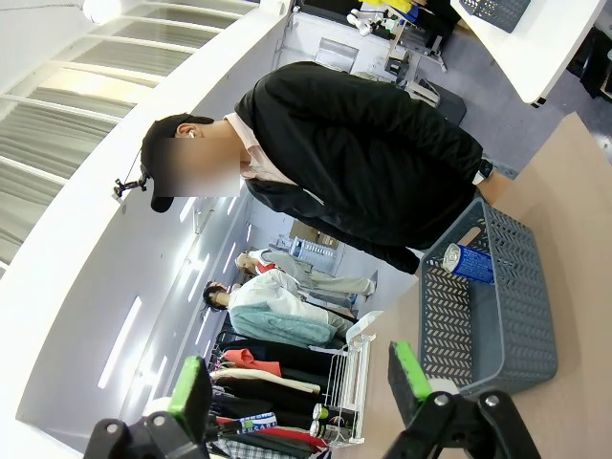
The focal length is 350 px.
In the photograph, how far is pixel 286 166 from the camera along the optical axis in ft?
2.497

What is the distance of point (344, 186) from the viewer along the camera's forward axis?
0.763 metres

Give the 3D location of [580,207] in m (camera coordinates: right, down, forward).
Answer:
(0.440, -0.052, 0.421)

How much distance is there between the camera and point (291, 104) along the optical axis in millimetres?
695

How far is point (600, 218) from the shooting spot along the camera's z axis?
373 mm

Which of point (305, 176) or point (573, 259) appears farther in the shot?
point (305, 176)

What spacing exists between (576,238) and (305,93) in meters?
0.573

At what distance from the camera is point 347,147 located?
28.62 inches

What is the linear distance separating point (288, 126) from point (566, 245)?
57.6 cm

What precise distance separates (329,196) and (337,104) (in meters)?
0.208

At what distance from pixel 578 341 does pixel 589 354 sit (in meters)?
0.032

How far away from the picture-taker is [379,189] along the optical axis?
0.757 metres

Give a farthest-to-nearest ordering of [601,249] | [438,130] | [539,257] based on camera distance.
1. [438,130]
2. [539,257]
3. [601,249]

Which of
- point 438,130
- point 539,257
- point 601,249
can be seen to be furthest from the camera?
point 438,130

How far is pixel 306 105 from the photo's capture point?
68.8 centimetres

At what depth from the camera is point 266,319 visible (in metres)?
2.029

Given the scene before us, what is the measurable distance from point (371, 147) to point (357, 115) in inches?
3.29

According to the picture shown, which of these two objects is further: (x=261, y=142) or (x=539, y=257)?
(x=261, y=142)

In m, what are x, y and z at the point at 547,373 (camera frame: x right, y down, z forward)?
(0.341, 0.184, 0.372)

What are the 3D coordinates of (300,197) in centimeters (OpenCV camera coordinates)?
(0.0, -10.4, 83.8)

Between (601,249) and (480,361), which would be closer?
(601,249)

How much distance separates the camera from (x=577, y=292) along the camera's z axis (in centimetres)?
39.1

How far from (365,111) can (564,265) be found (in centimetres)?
47.9
